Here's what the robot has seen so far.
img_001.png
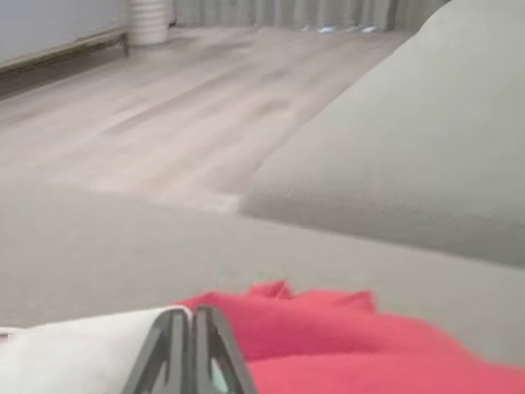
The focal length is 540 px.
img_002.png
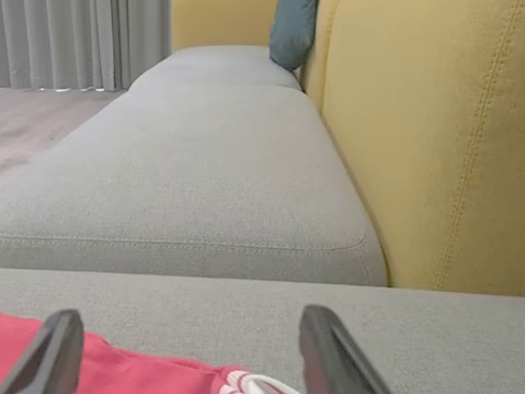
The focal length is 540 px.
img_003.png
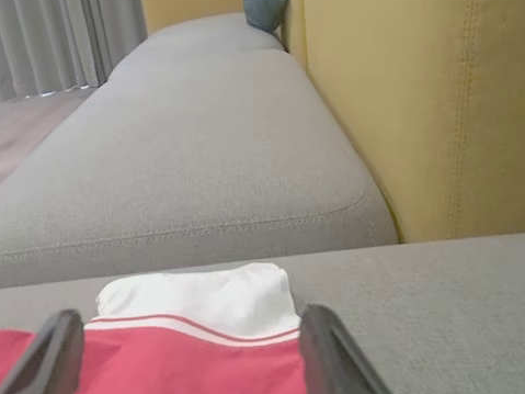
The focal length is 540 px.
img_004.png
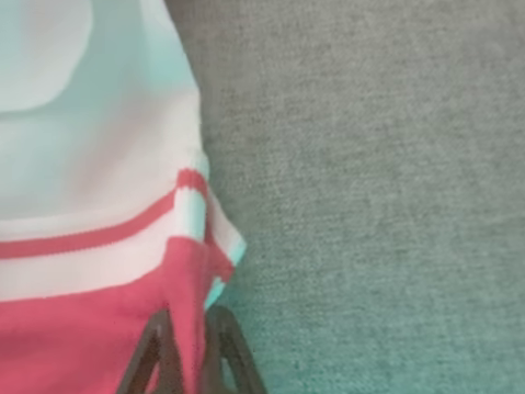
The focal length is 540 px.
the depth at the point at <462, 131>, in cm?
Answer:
13.0 cm
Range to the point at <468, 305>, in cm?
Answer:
11.0 cm
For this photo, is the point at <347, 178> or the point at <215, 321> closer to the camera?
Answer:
The point at <215, 321>
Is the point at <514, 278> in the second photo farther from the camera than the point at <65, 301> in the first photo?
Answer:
Yes
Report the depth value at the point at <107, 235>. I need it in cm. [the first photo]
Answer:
43.6 cm
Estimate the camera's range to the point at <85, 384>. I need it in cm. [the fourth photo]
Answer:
9.6 cm
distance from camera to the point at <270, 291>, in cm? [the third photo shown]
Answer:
34.3 cm
